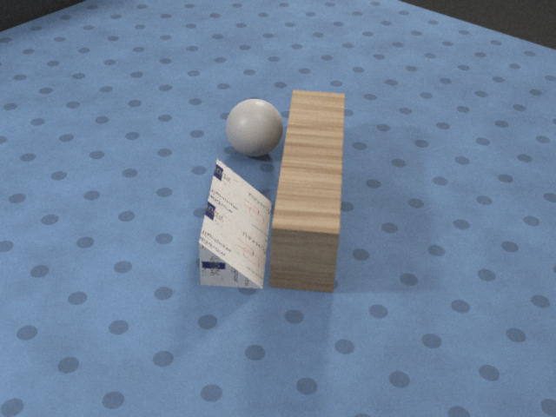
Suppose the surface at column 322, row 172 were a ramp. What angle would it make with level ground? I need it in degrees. roughly 0 degrees
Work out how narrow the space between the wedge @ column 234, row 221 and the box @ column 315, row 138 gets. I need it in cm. roughly 0.5 centimeters
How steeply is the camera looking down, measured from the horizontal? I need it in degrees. roughly 38 degrees
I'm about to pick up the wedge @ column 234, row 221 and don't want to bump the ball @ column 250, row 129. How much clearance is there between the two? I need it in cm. roughly 5.4 centimeters
